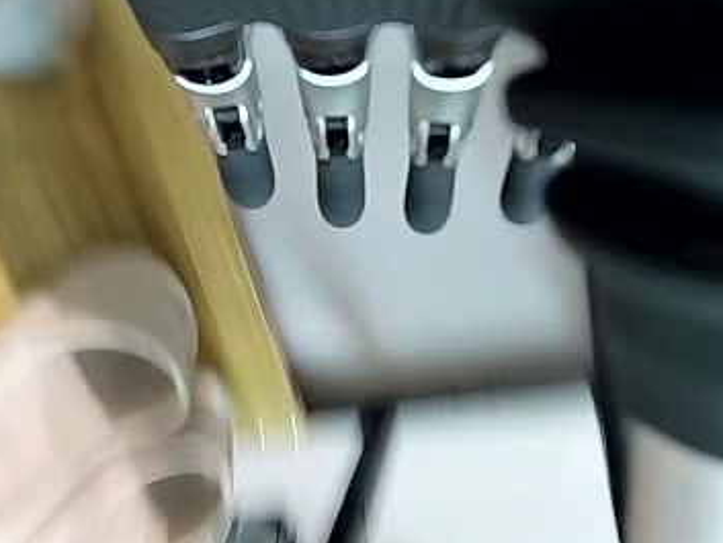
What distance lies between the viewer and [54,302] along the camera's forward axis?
36.9cm

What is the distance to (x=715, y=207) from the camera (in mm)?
94

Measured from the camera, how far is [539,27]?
0.088 meters

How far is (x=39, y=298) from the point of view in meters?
0.372

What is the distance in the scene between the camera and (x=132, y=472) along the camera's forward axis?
1.225ft

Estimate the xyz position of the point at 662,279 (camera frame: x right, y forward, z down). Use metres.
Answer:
(0.050, 0.102, 0.001)

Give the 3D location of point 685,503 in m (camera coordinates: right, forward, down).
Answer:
(0.083, 0.151, 0.060)

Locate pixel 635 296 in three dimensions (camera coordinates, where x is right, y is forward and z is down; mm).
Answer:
(50, 110, 4)

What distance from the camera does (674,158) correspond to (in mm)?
87

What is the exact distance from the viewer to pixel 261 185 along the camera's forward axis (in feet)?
0.497

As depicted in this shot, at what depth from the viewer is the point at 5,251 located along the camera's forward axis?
0.364m

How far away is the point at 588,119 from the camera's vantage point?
0.093 metres
